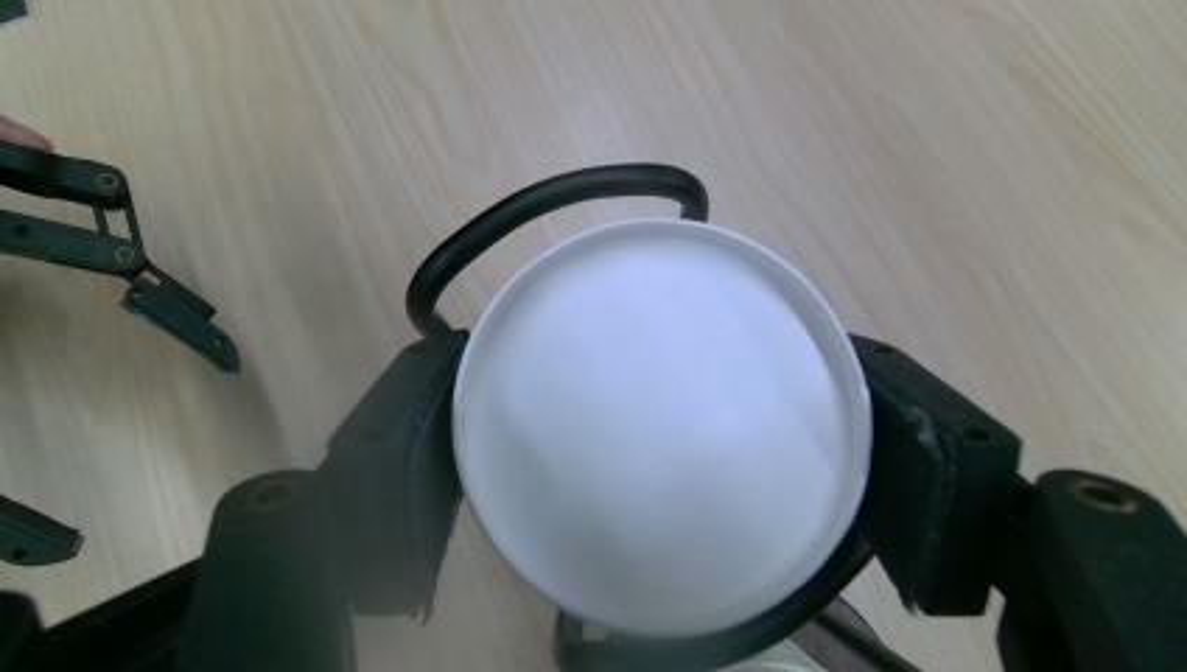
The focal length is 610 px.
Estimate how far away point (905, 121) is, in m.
0.265
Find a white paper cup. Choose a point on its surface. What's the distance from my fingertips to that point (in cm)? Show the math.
Where the fingertips would meet: at (640, 370), depth ≈ 11.2 cm
White paper cup: at (662, 399), depth ≈ 8.0 cm
Ahead = object depth - fingertip depth = 8.0 - 11.2 = -3.2 cm
Right of the fingertips ≈ 0.0 cm
Down from the fingertips ≈ 0.2 cm
Straight-line distance = sqrt(ahead^2 + right^2 + down^2) = sqrt((-3.2)^2 + 0.0^2 + 0.2^2) = 3.2 cm
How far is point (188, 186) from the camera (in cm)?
26.7
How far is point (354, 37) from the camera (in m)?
0.283
